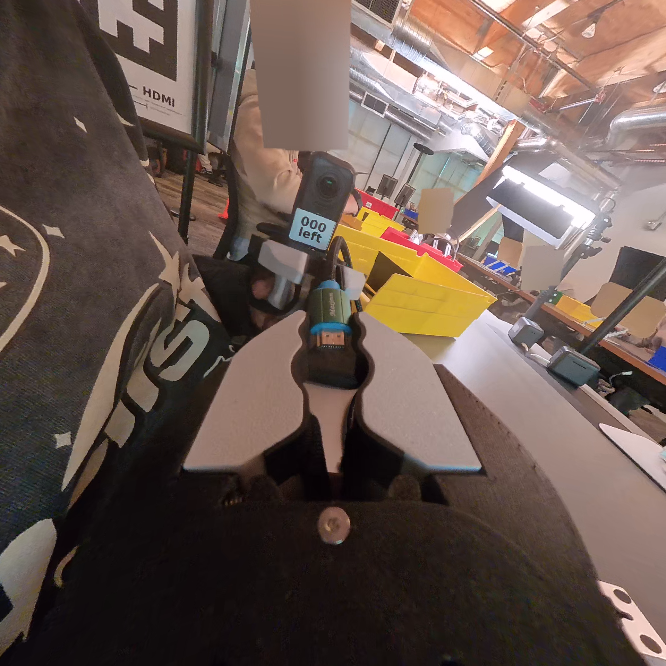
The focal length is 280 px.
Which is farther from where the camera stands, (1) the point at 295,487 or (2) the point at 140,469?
(1) the point at 295,487

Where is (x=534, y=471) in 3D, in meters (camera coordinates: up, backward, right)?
(-0.031, -0.063, 0.045)

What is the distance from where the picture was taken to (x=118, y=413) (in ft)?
0.56

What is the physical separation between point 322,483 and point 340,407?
82 millimetres

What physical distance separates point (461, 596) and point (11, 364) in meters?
0.15

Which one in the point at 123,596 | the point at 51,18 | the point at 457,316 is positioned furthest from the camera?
the point at 457,316

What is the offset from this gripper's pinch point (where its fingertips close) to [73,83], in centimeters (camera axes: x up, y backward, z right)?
(14.3, -2.4, -15.6)

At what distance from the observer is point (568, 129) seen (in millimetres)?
4199

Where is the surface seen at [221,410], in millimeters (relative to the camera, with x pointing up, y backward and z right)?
(-21, -76, -30)

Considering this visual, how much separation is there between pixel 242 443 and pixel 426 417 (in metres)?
0.05

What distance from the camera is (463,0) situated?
3.72 meters

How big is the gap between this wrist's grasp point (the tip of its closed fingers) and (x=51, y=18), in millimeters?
244

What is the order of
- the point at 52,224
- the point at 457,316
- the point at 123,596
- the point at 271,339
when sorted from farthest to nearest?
1. the point at 457,316
2. the point at 52,224
3. the point at 271,339
4. the point at 123,596

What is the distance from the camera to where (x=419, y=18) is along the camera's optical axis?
12.717ft

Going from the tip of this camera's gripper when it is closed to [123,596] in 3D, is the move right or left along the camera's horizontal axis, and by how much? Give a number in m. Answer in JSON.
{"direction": "left", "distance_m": 0.031}

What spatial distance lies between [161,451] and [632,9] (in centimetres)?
536.6

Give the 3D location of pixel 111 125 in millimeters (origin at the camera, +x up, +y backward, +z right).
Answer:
(142, -191, -151)

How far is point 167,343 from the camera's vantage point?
21.9cm

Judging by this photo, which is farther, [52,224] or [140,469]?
[52,224]

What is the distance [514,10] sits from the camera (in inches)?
132.12

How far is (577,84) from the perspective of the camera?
3.78 m

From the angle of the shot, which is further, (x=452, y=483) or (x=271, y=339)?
(x=271, y=339)

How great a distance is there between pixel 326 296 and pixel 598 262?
6.17 m

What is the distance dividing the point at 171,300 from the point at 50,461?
4.80 inches

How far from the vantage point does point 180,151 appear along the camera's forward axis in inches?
132.47

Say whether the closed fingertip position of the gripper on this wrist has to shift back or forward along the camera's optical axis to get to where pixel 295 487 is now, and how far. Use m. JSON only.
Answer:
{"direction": "forward", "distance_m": 0.042}

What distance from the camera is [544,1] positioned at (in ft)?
9.42
